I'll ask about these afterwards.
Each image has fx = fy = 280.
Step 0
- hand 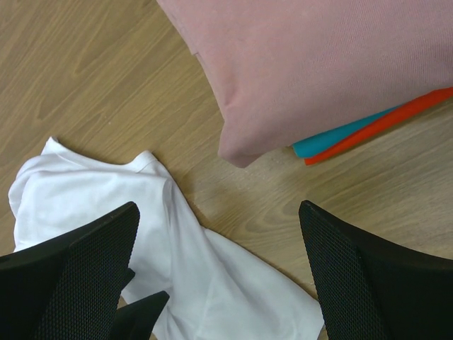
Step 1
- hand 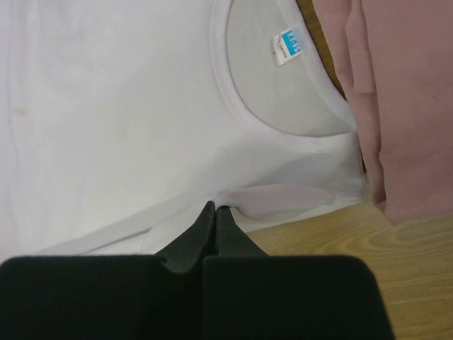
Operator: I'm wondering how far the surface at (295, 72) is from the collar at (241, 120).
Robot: ~0.066 metres
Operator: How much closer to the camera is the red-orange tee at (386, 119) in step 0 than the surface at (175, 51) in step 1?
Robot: 0.099 metres
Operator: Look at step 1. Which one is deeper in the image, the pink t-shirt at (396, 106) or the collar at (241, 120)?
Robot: the collar
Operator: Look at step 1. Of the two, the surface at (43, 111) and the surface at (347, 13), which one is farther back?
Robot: the surface at (43, 111)
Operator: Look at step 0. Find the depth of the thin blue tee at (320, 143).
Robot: ~0.190 metres
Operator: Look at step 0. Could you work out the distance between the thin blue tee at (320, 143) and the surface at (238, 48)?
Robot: ~0.083 metres
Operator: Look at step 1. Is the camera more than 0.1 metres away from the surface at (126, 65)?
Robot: yes
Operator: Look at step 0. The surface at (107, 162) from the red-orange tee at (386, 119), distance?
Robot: ~0.308 metres
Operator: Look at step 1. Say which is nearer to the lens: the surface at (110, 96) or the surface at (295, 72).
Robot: the surface at (295, 72)
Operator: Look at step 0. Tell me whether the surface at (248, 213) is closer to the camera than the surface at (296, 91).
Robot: no
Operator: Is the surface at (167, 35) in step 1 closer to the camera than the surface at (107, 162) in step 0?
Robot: yes
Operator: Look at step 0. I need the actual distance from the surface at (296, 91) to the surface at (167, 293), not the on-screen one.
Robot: ~0.247 metres
